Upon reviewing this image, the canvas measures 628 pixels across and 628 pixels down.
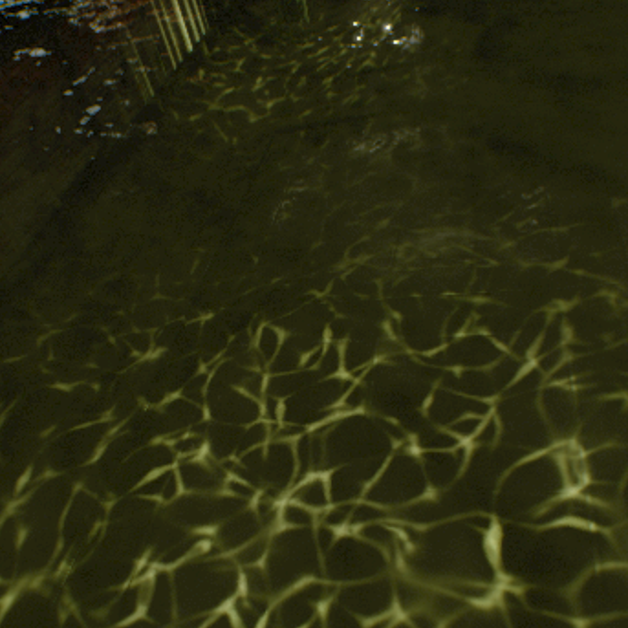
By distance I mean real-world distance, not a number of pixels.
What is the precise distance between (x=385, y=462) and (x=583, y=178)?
483cm

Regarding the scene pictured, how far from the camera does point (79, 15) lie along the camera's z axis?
32.4ft

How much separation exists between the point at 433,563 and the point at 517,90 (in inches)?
325

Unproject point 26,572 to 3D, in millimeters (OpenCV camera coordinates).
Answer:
(-2639, 2365, 4901)

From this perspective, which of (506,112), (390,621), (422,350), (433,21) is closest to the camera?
(390,621)

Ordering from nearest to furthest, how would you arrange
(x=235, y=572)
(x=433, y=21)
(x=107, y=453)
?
(x=235, y=572)
(x=107, y=453)
(x=433, y=21)

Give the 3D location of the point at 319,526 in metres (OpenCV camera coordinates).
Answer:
(0.05, 1.91, 5.03)

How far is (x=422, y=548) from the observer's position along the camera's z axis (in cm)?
469

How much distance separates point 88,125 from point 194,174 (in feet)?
6.28

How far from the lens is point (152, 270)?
8383 mm

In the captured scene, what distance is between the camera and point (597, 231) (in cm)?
714

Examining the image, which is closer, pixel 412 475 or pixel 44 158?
pixel 412 475

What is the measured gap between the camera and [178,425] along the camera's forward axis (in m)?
6.17

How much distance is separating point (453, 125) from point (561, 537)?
7381mm

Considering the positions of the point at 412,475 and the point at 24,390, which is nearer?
the point at 412,475

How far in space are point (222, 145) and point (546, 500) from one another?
8.65 meters

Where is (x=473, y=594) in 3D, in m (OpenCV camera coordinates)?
(1.22, 2.15, 4.32)

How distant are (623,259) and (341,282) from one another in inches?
120

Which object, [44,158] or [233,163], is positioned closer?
[44,158]

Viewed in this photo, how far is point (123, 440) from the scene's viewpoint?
5999 mm

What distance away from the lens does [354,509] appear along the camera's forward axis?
510 cm

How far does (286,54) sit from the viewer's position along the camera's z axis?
1447 centimetres

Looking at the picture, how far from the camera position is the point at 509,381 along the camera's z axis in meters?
5.87
